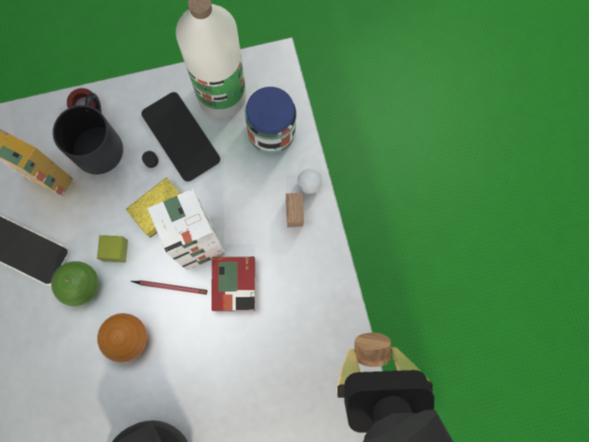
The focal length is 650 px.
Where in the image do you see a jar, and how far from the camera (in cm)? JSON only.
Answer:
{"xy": [270, 119], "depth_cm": 104.5}

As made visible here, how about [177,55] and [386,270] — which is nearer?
[386,270]

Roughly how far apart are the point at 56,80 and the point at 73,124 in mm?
936

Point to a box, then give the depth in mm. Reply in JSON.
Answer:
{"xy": [185, 230], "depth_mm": 919}

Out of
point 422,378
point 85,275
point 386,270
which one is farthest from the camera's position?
point 386,270

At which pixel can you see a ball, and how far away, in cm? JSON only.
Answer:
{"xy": [309, 181], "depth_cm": 109.5}

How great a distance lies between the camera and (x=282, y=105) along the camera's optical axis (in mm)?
1050

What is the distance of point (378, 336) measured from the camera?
83.3 cm

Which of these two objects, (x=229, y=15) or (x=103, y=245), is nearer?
(x=229, y=15)

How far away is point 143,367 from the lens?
3.517ft

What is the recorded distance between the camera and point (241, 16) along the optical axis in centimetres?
198.7

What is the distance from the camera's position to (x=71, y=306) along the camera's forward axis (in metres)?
1.055

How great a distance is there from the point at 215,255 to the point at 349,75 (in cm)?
103.6

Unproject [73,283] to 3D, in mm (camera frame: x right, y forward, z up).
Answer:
(-347, 1031, -99)

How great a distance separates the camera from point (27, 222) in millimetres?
1118

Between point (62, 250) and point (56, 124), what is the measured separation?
8.29 inches

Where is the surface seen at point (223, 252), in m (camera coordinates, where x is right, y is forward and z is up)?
(-0.119, 1.092, -0.052)

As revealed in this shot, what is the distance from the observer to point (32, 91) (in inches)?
75.99

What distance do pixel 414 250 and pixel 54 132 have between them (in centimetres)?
110.5

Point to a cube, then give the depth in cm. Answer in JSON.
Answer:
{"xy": [112, 248], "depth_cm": 107.1}

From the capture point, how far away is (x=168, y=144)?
1.140 metres
